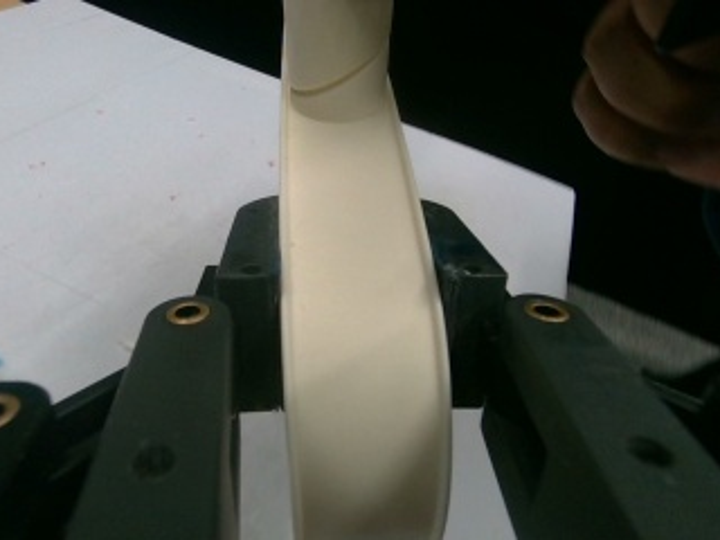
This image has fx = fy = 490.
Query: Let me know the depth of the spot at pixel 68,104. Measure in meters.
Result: 0.323
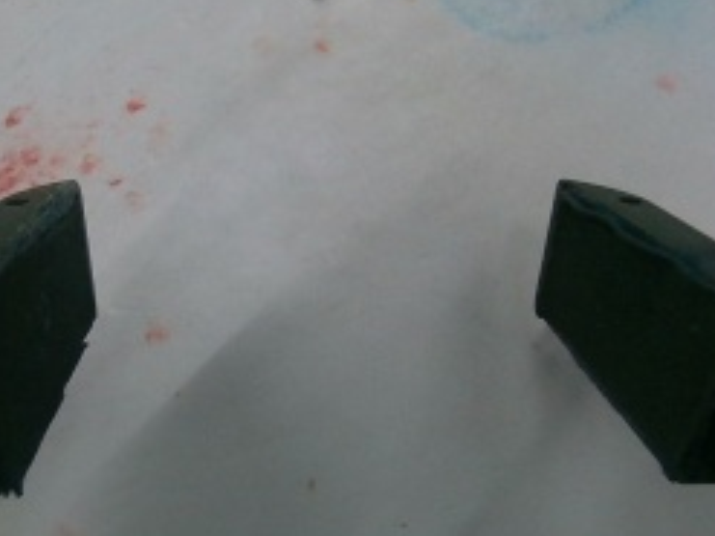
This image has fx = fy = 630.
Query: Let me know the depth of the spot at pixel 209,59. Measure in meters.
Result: 0.146
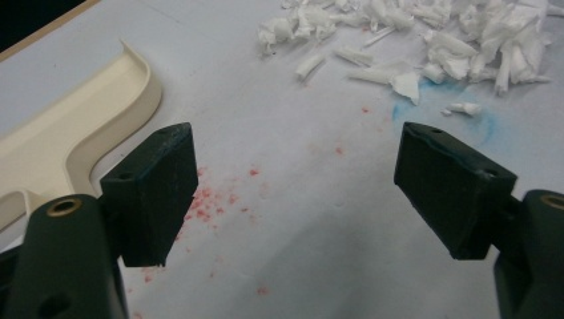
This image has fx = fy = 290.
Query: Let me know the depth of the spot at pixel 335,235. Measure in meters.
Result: 0.125
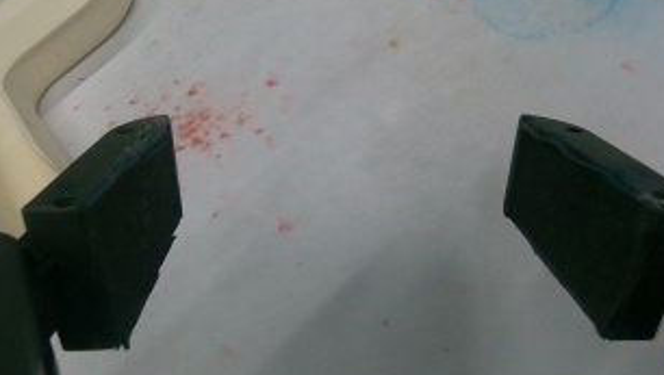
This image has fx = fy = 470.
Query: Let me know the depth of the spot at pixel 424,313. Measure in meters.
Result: 0.121
